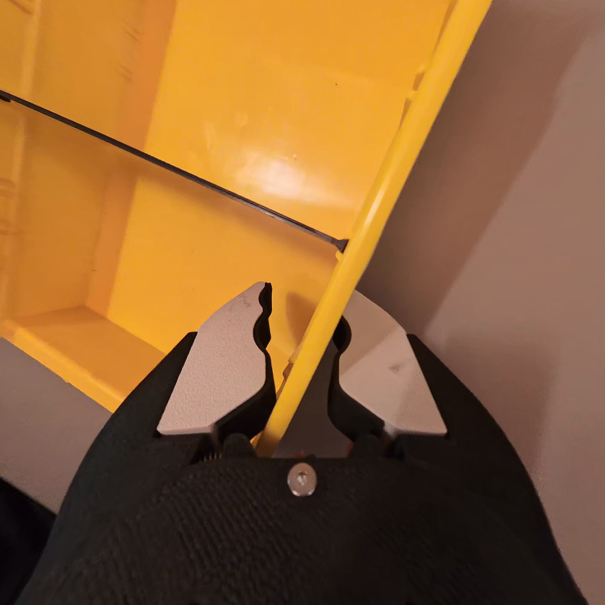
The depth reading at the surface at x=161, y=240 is 0.19 m.
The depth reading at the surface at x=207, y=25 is 0.16 m.
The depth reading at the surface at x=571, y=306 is 0.13 m.
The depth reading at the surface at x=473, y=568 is 0.04 m.
